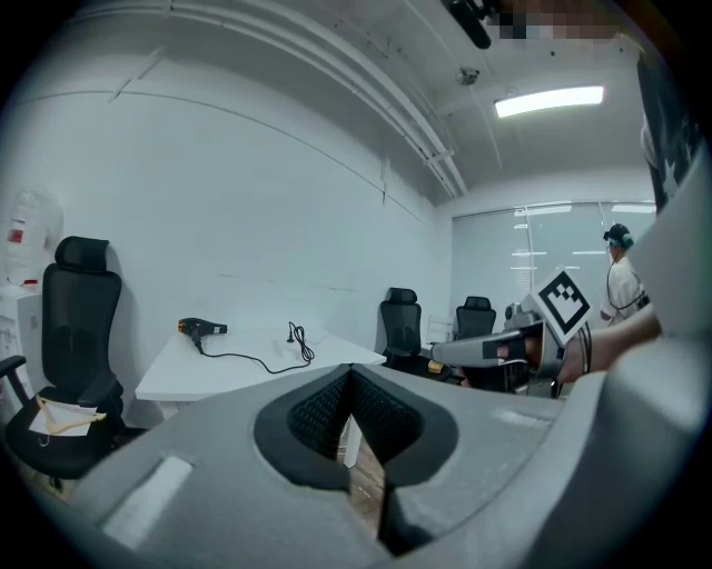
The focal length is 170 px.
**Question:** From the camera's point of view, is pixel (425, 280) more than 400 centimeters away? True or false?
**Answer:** false

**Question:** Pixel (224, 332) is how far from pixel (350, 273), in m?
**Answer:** Somewhere around 0.984 meters.

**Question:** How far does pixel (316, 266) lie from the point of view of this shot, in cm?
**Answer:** Roughly 117.3 centimeters from the viewpoint.

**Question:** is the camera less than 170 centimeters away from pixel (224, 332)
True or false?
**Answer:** true

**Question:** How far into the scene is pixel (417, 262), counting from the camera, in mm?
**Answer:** 2135 millimeters or so.

